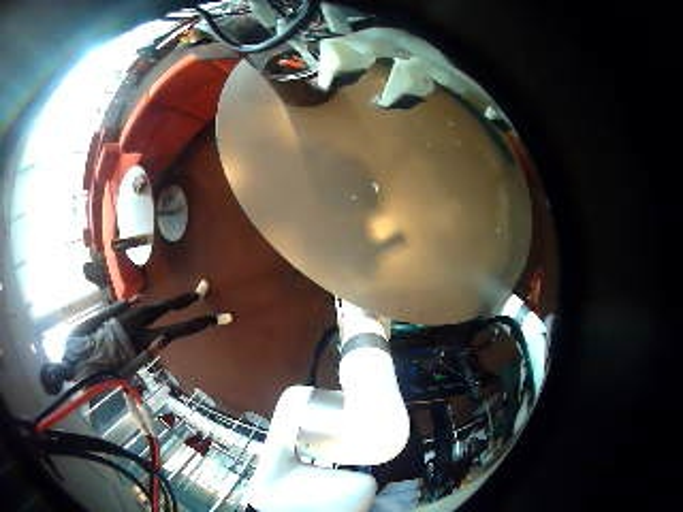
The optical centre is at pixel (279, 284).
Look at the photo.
- Check whether the distance from the camera to the surface at (331, 310) is below 160 cm.
Options: No | Yes
- Yes
- Tell me which of the surface at (218, 176) and the surface at (173, 182) sits nearer to the lens.
Options: the surface at (218, 176) | the surface at (173, 182)
- the surface at (218, 176)
- For my depth test, please say which of the surface at (297, 186) and the surface at (257, 312) is the farther object.
Options: the surface at (297, 186) | the surface at (257, 312)
- the surface at (257, 312)
- How long would a straight line from the surface at (331, 310) to the surface at (173, 182) be?
Options: 192 cm | 332 cm
- 192 cm
- How far is the surface at (257, 261) from where the picture was taken?
Options: 184 cm | 121 cm | 428 cm | 281 cm
- 121 cm
